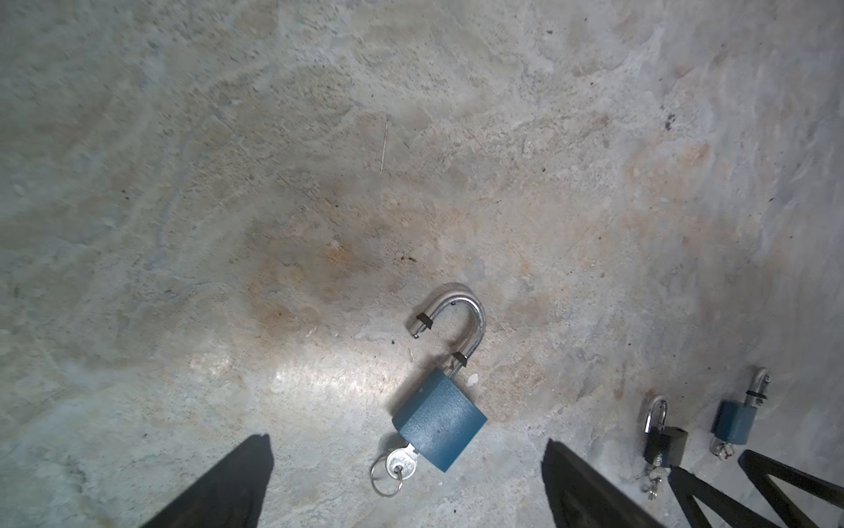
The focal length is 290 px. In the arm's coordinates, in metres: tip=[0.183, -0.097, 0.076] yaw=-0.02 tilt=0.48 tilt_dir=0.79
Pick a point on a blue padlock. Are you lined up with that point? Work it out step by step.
Blue padlock: at (438, 420)
Going straight down, the gripper lands at: (360, 365)
Gap right in the picture ≈ 0.040 m
Gap up in the picture ≈ -0.029 m
Picture right, in the arm's axes = (cos(yaw), sin(yaw)) = (cos(-0.02), sin(-0.02)) = (1.000, -0.020)
Picture up, in the arm's axes = (-sin(yaw), cos(yaw)) = (0.020, 1.000)
Move = gap right * picture right + gap up * picture up = 0.040 * (1.000, -0.020) + (-0.029) * (0.020, 1.000) = (0.039, -0.030) m
Target = tip + move = (0.183, -0.097) + (0.039, -0.030) = (0.222, -0.127) m
Length of the move = sqrt(0.039^2 + (-0.030)^2) = 0.049 m
Lined up (within 0.02 m)? 0.049 >= 0.02, so no
